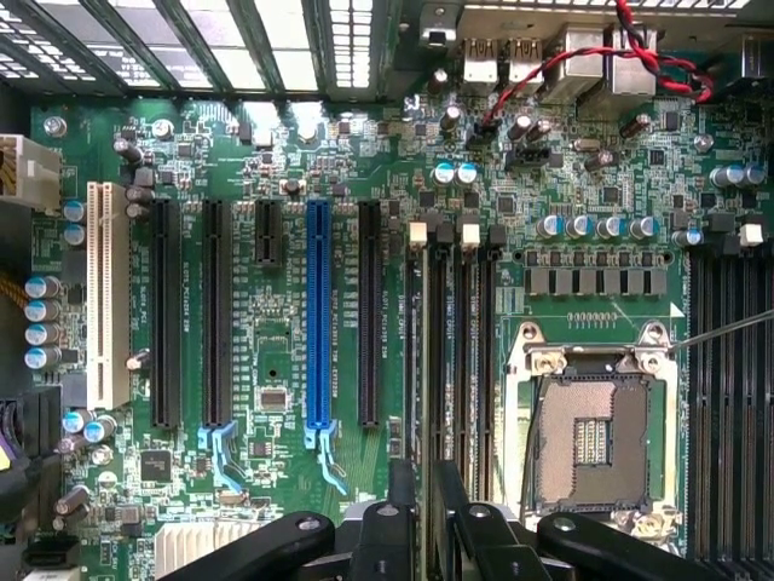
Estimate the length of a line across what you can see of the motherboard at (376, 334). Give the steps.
Physical size ~ 27.0 cm
Opposite edges: (30, 342), (688, 327)
Size in pixels = sqrt((688 - 30)**2 + (342 - 327)**2) = 658 px
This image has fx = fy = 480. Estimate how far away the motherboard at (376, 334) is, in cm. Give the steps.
Depth = focal length * physical size / size in pixels = 480 * 27.0 / 658 = 19.7 cm
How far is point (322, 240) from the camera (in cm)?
18.8
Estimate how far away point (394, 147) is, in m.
0.20
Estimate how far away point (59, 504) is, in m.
0.18
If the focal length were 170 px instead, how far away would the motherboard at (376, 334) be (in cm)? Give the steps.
Depth = focal length * physical size / size in pixels = 170 * 27.0 / 658 = 7.0 cm
